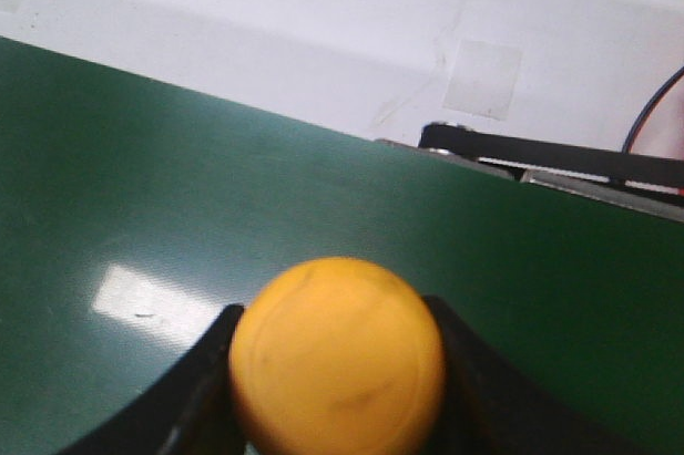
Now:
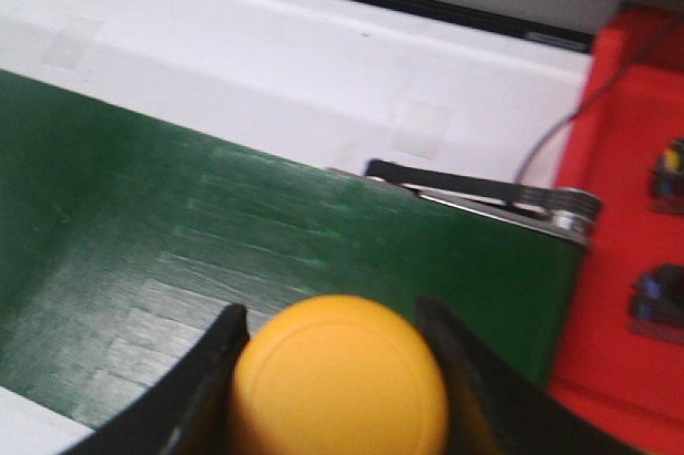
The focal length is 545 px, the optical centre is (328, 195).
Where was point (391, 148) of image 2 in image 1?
[445, 106]
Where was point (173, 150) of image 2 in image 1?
[153, 117]
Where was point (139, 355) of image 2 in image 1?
hidden
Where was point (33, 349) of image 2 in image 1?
out of view
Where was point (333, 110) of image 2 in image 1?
[362, 56]
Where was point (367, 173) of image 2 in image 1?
[426, 143]
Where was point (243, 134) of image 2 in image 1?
[244, 92]
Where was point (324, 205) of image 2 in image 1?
[381, 193]
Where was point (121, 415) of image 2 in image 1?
on the gripper
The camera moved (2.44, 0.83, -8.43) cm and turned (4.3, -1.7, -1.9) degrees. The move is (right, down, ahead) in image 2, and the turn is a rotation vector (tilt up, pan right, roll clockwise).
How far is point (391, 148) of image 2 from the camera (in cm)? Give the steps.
Match in image 1: (445, 106)
Lens distortion: small
Corrected for the turn = (445, 106) rotated by (-4.3, 1.7, 1.9) degrees = (463, 151)
Disparity in x = 463 - 391 = 72 px
Pixels from centre = 463 - 328 = 135 px
Depth = (focal length · move right - pixels from centre · move ahead) / disparity = (545 · 2.44 - 135 · (-8.43)) / 72 = (1329.8 - (-1138.05)) / 72 = 2467.85 / 72 = 34.3 cm
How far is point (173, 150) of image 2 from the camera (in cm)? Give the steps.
Match in image 1: (153, 117)
Lens distortion: small
Corrected for the turn = (153, 117) rotated by (-4.3, 1.7, 1.9) degrees = (174, 153)
Disparity in y = 153 - 150 = 3 px, too small to triangulate
Depth ≈ 28.1 cm
